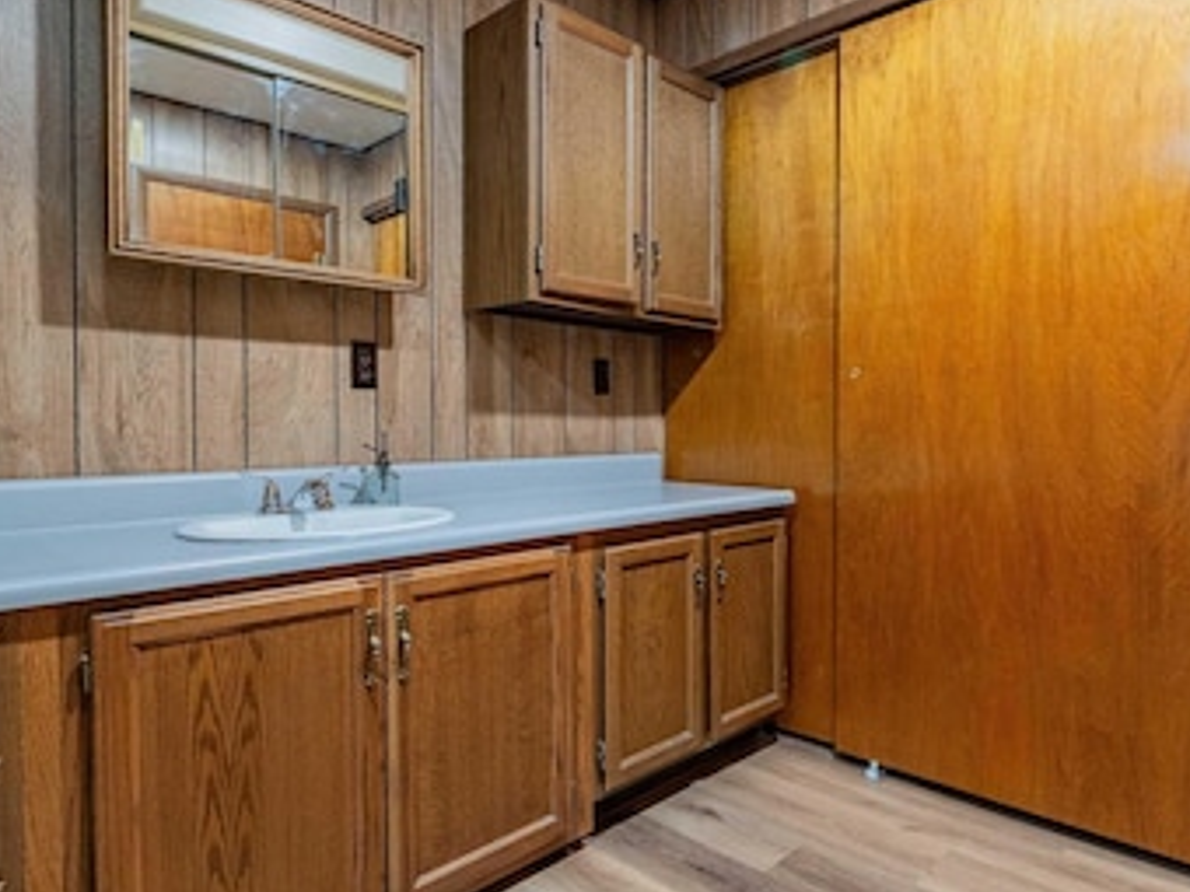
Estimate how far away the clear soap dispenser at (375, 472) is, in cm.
197.9
